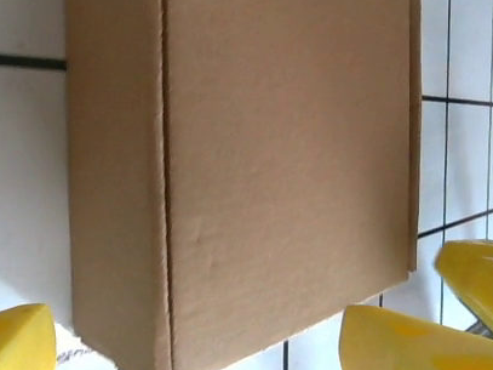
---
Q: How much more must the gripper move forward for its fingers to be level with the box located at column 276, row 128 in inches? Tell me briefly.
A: 2.9 inches in the pointing direction.
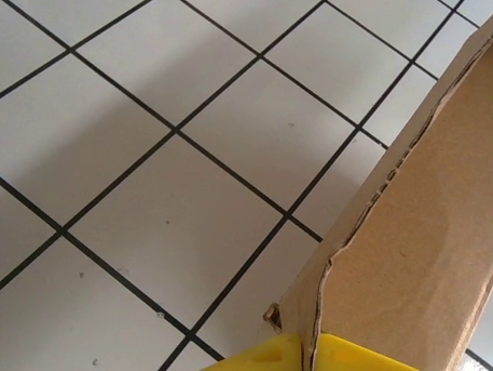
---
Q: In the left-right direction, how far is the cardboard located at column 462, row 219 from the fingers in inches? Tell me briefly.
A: Maybe 2.0 inches to the right.
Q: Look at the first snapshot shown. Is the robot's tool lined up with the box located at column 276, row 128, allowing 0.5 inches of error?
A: no
